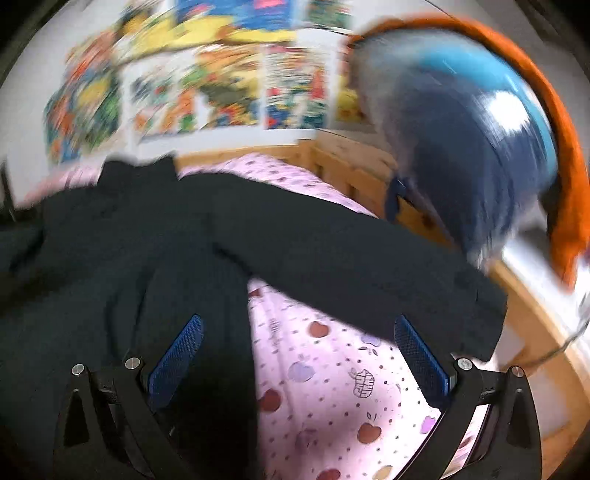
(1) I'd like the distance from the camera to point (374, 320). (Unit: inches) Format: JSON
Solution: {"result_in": 6.3}
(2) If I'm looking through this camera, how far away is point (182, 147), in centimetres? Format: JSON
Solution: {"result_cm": 71.0}
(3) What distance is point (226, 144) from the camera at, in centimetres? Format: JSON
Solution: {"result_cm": 75.5}
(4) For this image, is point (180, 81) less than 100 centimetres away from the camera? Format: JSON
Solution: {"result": true}
